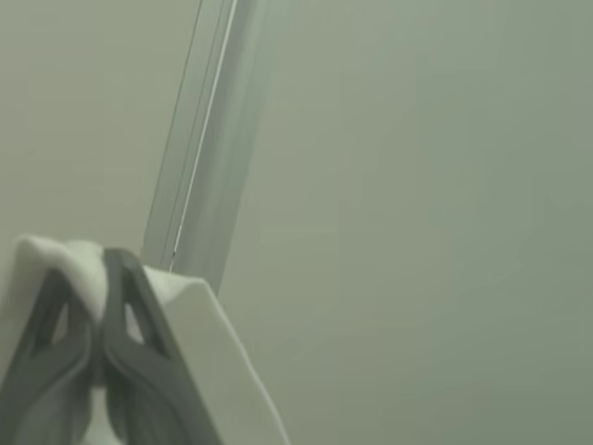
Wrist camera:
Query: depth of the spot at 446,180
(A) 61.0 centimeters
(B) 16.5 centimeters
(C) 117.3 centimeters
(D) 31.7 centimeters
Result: A
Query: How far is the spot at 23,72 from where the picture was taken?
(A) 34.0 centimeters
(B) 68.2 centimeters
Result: A
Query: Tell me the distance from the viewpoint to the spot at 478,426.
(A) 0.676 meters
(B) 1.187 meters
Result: A
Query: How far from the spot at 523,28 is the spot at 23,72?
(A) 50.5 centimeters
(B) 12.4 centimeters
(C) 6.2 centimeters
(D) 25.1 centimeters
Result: A
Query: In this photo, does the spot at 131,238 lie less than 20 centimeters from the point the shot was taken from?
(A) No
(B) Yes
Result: A
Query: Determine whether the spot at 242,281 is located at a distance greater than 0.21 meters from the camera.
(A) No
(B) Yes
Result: B
